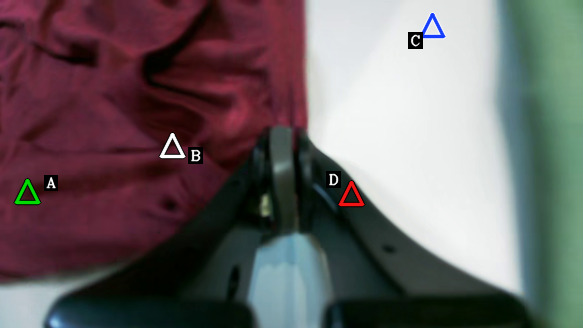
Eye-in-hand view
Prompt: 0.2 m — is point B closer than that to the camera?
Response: yep

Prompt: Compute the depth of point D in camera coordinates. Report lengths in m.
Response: 0.078 m

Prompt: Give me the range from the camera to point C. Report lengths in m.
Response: 0.135 m

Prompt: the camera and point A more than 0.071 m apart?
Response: yep

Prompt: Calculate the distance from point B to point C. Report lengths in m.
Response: 0.153 m

